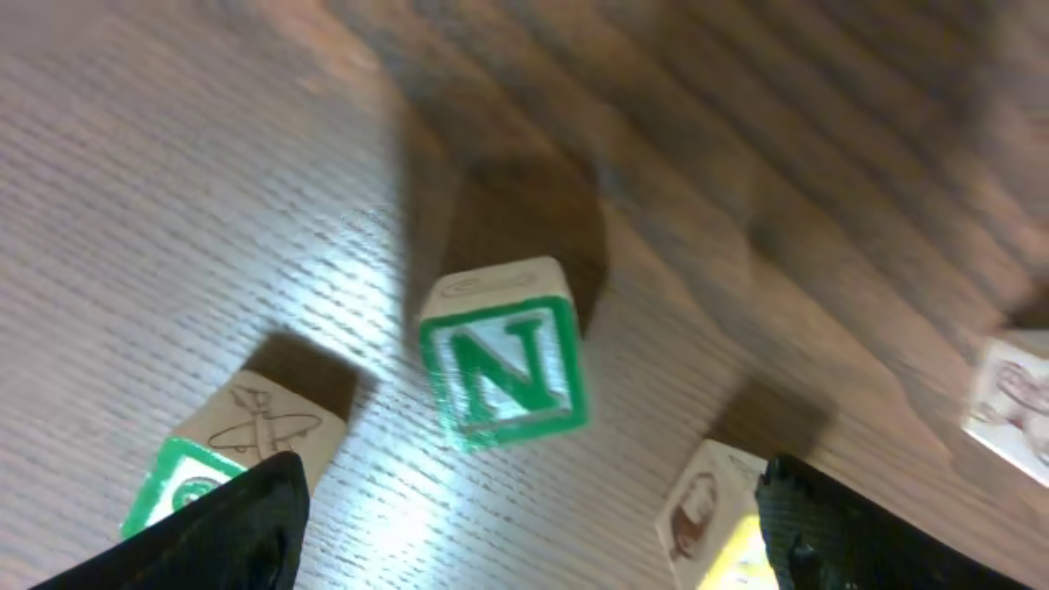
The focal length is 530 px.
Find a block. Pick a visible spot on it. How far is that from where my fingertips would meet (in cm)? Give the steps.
Where the fingertips would meet: pixel (523, 484), depth ~ 9.5 cm
Block: pixel (497, 320), depth ~ 9.9 cm
Ahead = object depth - fingertip depth = 9.9 - 9.5 = 0.4 cm
Right of the fingertips ~ -0.5 cm
Down from the fingertips ~ -2.9 cm
Total distance = sqrt(ahead**2 + right**2 + down**2) = sqrt(0.4**2 + (-0.5)**2 + (-2.9)**2) = 3.0 cm
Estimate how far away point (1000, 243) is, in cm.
12.9
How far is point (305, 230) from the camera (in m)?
0.12
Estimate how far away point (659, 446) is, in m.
0.14
